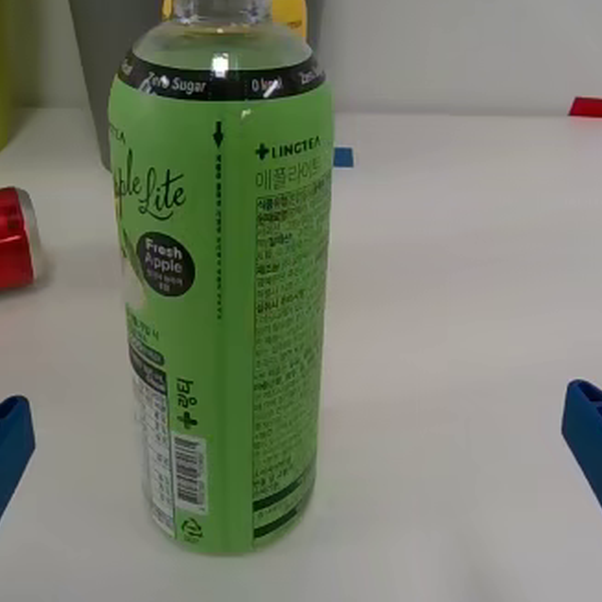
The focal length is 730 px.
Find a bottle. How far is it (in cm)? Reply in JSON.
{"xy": [219, 138], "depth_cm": 17.3}
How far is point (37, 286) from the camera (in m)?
0.390
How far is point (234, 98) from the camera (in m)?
0.172
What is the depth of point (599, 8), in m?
0.614
